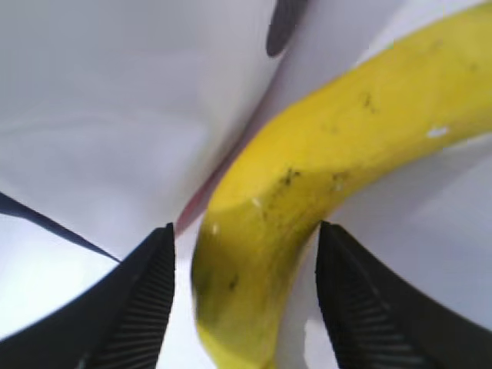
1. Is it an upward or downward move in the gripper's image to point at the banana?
up
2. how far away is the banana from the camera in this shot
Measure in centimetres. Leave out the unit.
9.5
